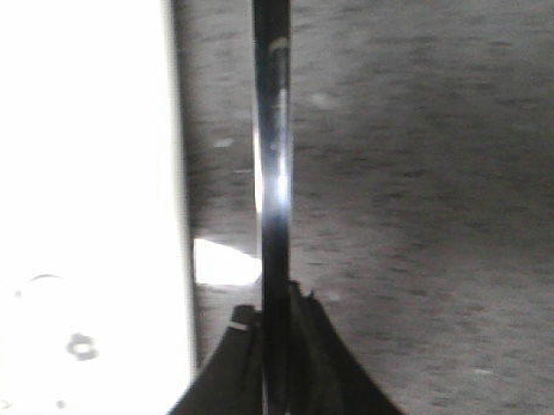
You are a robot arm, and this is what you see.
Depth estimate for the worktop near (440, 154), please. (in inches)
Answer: About 8.0in
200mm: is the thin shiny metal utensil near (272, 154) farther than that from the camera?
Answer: No
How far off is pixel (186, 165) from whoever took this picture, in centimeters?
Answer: About 20.4cm
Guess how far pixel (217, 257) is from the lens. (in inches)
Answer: About 8.2in
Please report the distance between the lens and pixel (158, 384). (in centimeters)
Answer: About 21.5cm
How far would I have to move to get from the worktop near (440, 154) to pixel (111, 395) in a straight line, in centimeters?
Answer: About 14.5cm
